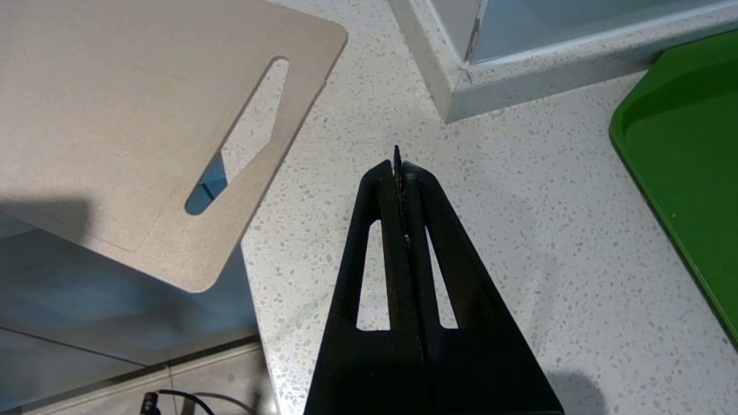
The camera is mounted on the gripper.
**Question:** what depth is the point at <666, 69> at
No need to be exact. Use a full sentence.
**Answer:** The camera sees the point at <666, 69> at a depth of 376 millimetres.

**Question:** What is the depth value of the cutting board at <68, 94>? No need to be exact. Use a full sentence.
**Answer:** From the lens, the cutting board at <68, 94> is about 378 millimetres away.

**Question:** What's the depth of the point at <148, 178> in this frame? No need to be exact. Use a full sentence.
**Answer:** In camera coordinates, the point at <148, 178> has a depth of 353 millimetres.

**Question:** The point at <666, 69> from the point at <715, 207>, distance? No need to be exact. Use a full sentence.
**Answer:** The direct distance between the point at <666, 69> and the point at <715, 207> works out to 110 millimetres.

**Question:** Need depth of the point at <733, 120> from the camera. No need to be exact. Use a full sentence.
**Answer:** The distance from the camera to the point at <733, 120> is 386 millimetres.

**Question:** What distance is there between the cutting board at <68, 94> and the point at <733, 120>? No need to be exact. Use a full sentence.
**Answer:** The direct distance between the cutting board at <68, 94> and the point at <733, 120> works out to 524 millimetres.

